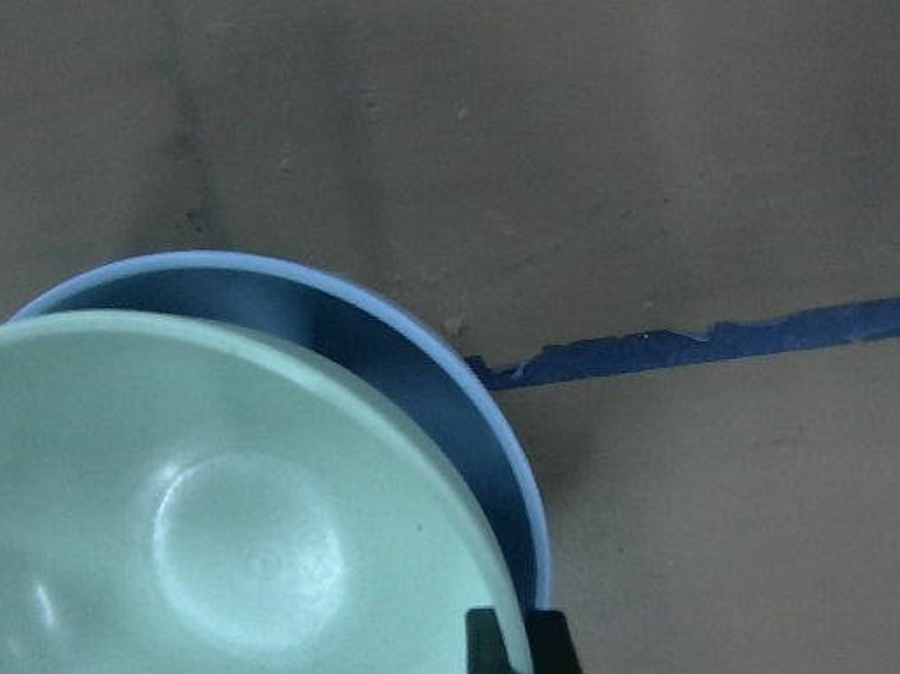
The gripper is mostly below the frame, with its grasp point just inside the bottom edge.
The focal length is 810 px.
Tell me whether the jaws would still fall short of the blue bowl at (x=295, y=303) once pushed 0.08 m along their axis. Format: JSON
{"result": false}
For alignment with the blue bowl at (x=295, y=303), what lateral step should the arm take (m)? Format: JSON Use signs: + is left.
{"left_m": 0.050}
Find how much the blue bowl at (x=295, y=303) is above or below the end effector axis, per the wrist camera. Use m. Format: JSON Positive means down.
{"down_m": -0.070}
